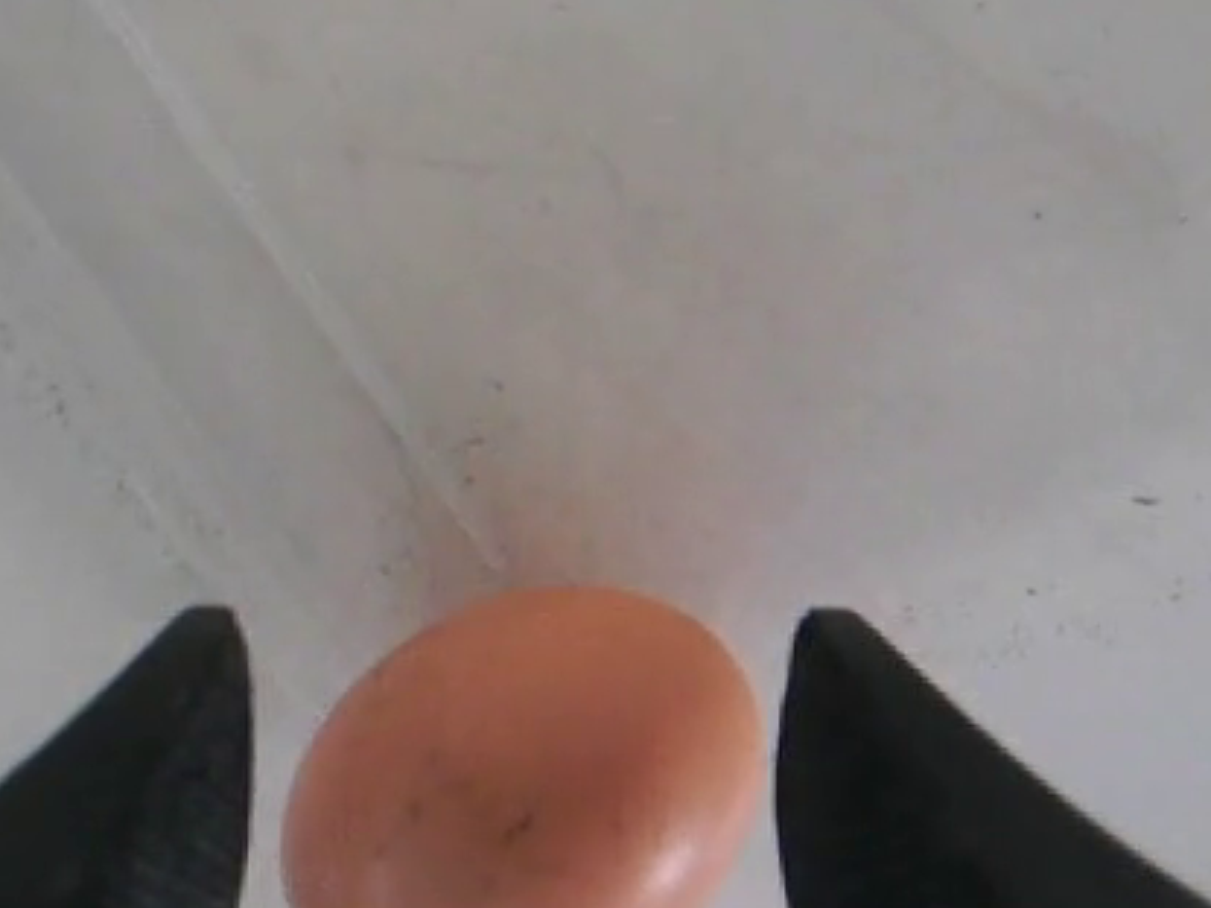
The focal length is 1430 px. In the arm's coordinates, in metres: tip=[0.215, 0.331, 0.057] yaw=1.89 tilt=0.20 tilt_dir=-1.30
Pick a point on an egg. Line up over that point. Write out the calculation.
Egg: pixel (526, 798)
Spot straight below the gripper: (609, 456)
Offset right in the image ≈ -0.001 m
Offset up in the image ≈ -0.020 m
Image right, in the arm's axes = (cos(yaw), sin(yaw)) = (cos(1.89), sin(1.89)) = (-0.314, 0.949)
Image up, in the arm's axes = (-sin(yaw), cos(yaw)) = (-0.949, -0.314)
Move = offset right · image right + offset up · image up = -0.001 · (-0.314, 0.949) + (-0.020) · (-0.949, -0.314) = (0.019, 0.005) m
New position = tip + move = (0.215, 0.331) + (0.019, 0.005) = (0.234, 0.336) m
Length of the move = √(0.019² + 0.005²) = 0.01965 m
Already lined up (within 0.02 m)? 0.01965 < 0.02, so yes
